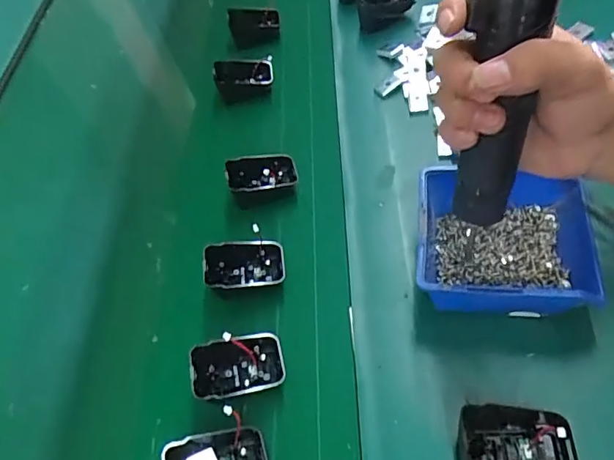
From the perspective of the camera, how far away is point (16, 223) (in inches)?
63.01

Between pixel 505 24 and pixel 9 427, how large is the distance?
123.9 centimetres

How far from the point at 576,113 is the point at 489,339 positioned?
185 mm

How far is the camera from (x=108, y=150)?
1.604 metres

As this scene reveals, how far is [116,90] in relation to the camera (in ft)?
4.844

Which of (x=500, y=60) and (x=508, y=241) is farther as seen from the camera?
(x=508, y=241)

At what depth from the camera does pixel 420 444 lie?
334mm

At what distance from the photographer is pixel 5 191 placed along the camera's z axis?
4.866ft

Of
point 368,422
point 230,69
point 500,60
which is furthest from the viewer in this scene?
point 230,69

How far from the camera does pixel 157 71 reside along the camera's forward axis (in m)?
1.416

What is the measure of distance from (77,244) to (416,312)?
1.497m

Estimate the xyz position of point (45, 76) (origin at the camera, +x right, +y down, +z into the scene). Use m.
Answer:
(-0.734, -0.432, 1.372)

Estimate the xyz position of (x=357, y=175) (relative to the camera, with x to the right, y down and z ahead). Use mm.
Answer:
(48, -52, 467)

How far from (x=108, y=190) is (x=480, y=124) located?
65.36 inches

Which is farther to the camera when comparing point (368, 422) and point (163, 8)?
point (163, 8)

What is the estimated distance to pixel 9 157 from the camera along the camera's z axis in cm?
144.1

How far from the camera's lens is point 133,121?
1.566 m

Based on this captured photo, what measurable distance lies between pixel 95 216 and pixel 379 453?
150.7cm

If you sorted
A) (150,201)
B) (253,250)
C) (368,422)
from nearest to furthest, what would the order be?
1. (368,422)
2. (253,250)
3. (150,201)

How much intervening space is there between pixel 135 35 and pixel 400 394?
1.283 metres

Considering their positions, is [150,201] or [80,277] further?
[150,201]

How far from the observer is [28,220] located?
1637 mm

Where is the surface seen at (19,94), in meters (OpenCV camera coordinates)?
(-0.804, -0.378, 1.365)
